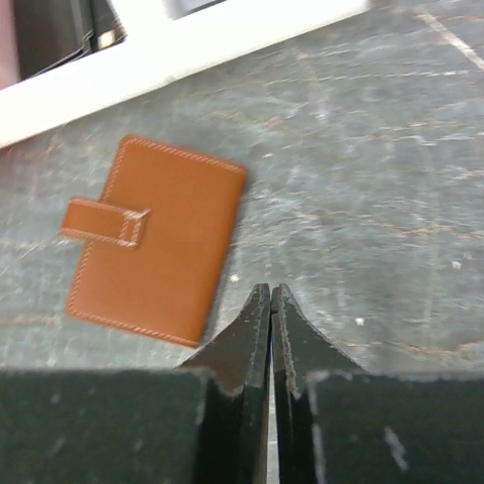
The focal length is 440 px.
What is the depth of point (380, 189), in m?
0.24
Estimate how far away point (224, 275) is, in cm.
24.6
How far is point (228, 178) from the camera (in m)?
0.24
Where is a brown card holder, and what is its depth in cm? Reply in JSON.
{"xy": [154, 229], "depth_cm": 23.4}
